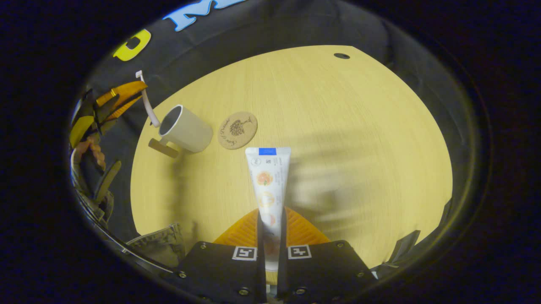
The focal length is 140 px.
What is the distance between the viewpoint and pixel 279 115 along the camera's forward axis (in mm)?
261

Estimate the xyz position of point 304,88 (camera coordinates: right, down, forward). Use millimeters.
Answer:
(76, -176, 270)

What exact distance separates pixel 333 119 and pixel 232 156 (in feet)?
0.685

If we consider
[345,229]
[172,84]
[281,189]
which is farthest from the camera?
[172,84]

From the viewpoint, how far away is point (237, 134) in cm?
27.0

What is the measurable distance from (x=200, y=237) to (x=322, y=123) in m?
0.366

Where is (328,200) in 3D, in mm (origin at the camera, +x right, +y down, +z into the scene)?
(86, 77, 179)

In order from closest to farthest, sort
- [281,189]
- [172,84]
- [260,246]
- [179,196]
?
[260,246] < [281,189] < [179,196] < [172,84]

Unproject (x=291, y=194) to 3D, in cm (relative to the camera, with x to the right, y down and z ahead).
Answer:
(3.2, 6.9, 20.0)

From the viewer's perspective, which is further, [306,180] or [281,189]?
[306,180]

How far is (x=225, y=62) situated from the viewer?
0.433 meters

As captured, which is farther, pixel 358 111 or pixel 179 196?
pixel 179 196

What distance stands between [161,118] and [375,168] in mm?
752

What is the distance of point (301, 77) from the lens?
11.36 inches

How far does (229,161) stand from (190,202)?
5.82 inches

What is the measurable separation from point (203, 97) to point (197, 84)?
182 mm

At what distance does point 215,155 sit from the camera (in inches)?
10.75

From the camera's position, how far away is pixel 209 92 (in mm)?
387

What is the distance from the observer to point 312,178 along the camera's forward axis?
0.653 ft

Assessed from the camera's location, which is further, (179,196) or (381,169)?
(179,196)

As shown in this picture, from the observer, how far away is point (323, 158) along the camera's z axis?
205 mm

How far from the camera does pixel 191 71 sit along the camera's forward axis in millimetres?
430

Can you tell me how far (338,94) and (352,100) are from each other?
35 millimetres
